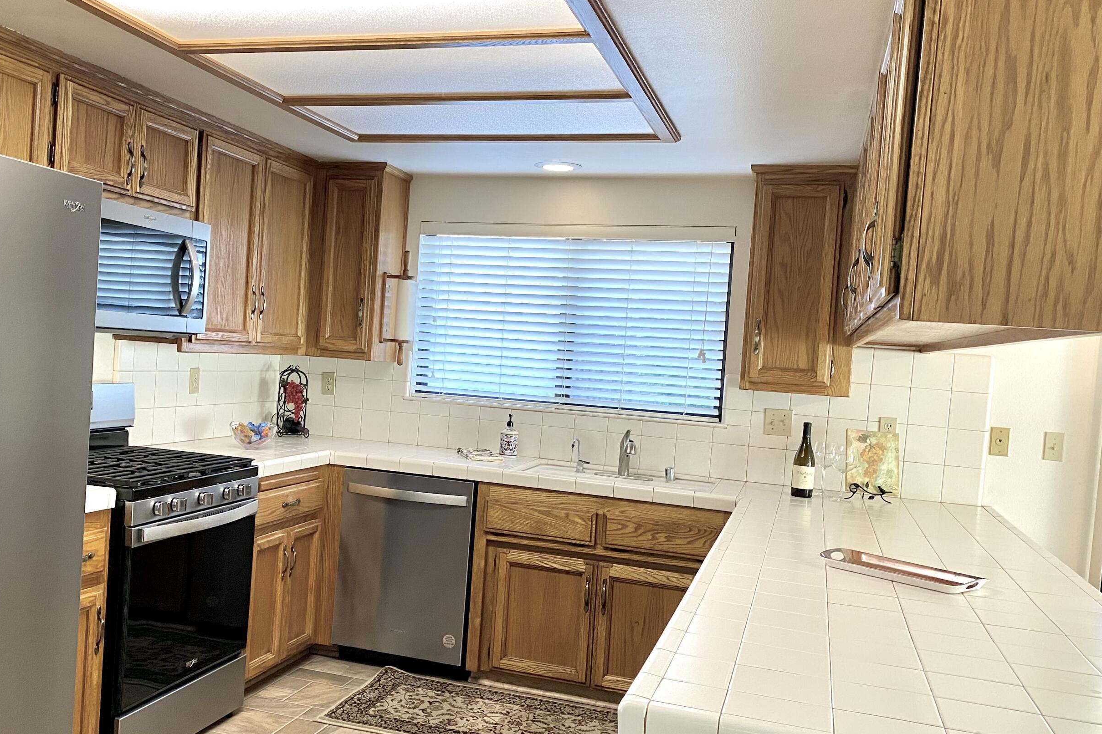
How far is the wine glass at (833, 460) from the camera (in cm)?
408.1
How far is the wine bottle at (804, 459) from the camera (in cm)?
409.2
